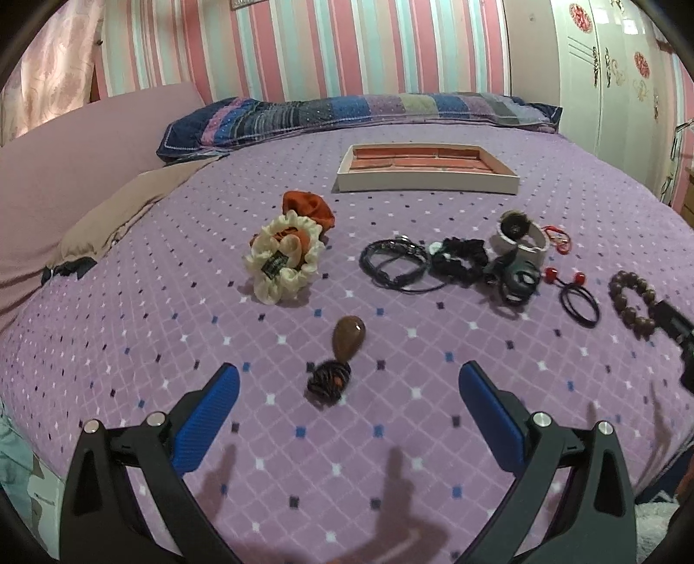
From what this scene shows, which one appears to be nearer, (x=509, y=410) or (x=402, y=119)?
(x=509, y=410)

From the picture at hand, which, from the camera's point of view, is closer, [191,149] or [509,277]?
[509,277]

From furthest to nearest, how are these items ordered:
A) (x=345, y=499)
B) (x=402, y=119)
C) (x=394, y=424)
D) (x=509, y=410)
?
(x=402, y=119) → (x=394, y=424) → (x=345, y=499) → (x=509, y=410)

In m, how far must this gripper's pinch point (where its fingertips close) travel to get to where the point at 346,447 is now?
0.08

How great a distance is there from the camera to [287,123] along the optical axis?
1064 millimetres

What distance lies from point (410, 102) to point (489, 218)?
3.407ft

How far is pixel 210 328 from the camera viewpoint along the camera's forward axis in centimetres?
23.1

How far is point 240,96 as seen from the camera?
1.45m

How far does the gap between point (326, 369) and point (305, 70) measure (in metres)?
1.93

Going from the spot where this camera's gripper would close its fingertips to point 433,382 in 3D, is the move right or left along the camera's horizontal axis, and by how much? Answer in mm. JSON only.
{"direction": "right", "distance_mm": 62}

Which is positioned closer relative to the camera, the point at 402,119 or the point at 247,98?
the point at 402,119

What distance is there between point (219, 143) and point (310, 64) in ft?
2.96

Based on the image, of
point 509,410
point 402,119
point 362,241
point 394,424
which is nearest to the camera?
point 509,410

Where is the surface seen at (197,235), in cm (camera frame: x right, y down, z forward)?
(-25.5, -8.3, 39.6)

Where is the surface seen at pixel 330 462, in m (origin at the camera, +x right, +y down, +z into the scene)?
(-0.011, 0.115, 0.146)

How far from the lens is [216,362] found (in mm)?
203

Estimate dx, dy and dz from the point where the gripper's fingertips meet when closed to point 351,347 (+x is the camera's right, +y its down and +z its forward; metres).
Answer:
(0.003, 0.014, 0.072)

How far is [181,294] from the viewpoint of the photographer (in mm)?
274

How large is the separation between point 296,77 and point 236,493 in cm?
201.7

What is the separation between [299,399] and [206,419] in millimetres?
111

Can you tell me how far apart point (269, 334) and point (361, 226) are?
19.2cm

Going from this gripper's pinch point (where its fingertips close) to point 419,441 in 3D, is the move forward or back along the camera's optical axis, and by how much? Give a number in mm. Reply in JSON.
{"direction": "forward", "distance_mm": 19}

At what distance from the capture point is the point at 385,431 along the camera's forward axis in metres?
0.16

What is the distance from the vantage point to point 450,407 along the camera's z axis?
6.40 inches

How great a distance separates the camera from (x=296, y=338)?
0.21 metres

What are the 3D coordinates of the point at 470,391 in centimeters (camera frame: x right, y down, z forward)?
(4.9, 4.3, 9.3)

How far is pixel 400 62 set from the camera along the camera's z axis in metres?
1.31
